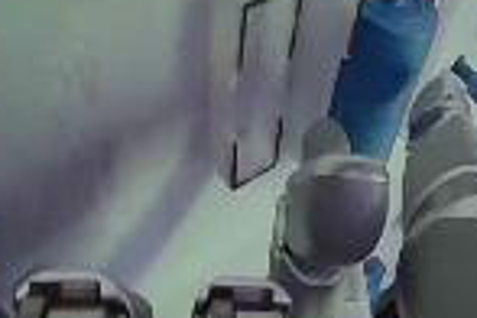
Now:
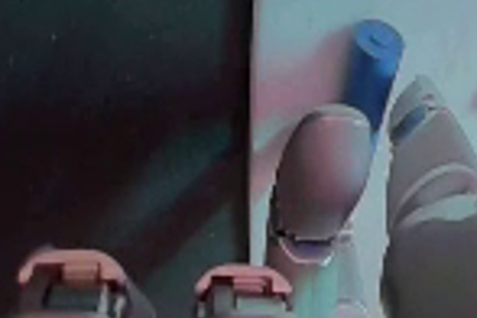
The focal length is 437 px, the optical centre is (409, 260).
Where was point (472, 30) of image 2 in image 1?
[109, 85]
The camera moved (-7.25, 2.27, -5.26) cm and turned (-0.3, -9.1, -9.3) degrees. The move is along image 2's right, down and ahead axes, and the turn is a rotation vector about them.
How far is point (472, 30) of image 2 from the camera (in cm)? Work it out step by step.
Same point in image 1: (109, 85)
Lens distortion: too large to triangulate
Estimated depth: about 14.8 cm
